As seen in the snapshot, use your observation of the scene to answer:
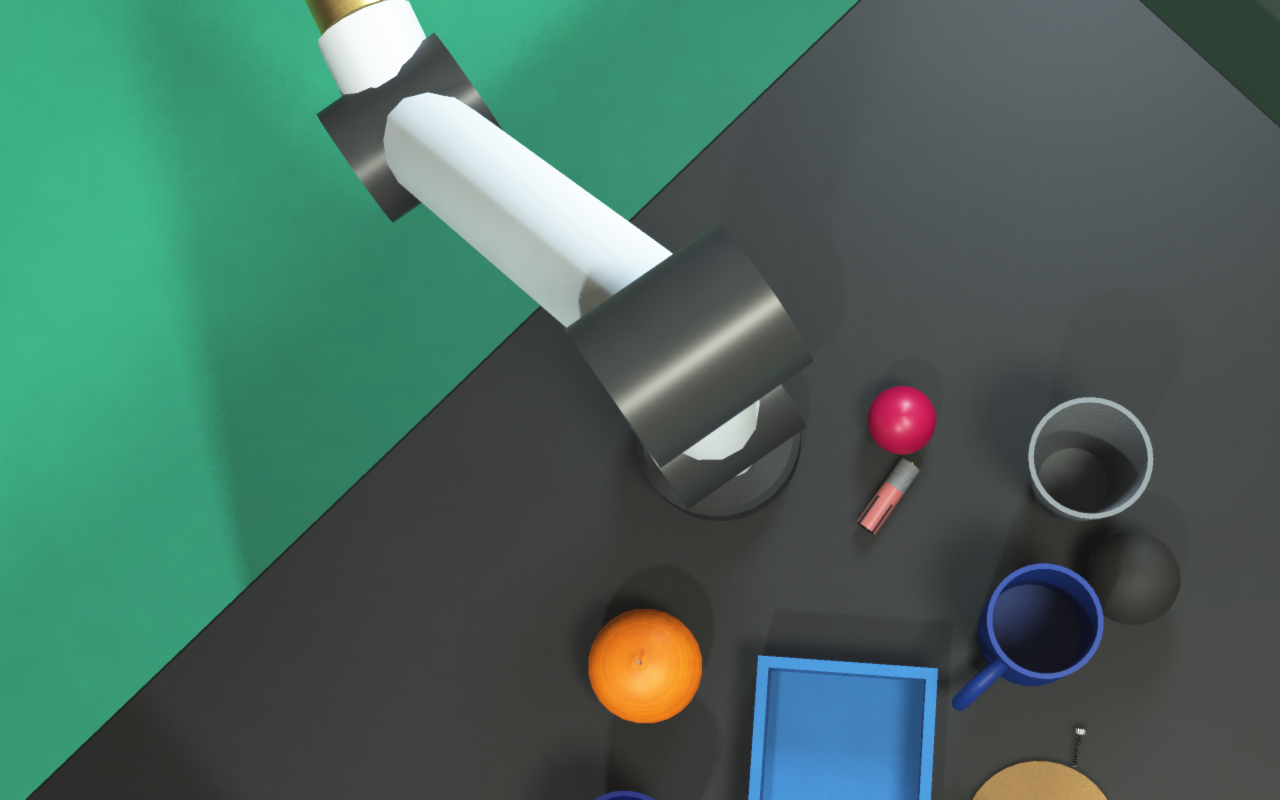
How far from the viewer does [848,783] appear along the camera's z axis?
1322mm

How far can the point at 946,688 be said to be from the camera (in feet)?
4.359

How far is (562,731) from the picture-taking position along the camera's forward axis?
134.8 cm

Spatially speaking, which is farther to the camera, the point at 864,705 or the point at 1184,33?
the point at 1184,33

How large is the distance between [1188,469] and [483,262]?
1120 millimetres

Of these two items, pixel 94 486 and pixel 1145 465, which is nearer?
pixel 1145 465

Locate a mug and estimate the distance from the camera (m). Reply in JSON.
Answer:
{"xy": [1035, 630], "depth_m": 1.325}

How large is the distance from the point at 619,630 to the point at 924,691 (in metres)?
0.190

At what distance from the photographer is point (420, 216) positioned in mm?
2330

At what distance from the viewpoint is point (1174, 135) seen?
54.06 inches

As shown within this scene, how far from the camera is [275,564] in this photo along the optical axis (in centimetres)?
138.6

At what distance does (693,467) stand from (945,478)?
0.666 ft

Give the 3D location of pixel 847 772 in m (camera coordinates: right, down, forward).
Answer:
(0.128, 0.230, 1.323)

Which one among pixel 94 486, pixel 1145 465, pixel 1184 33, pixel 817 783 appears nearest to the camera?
pixel 1145 465

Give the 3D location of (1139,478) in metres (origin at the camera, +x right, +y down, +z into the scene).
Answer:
(0.290, 0.046, 1.242)

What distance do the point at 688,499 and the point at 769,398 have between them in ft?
0.250

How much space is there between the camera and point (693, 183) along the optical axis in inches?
55.14

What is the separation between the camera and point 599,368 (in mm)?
943

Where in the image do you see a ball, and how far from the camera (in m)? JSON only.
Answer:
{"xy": [901, 420], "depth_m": 1.317}
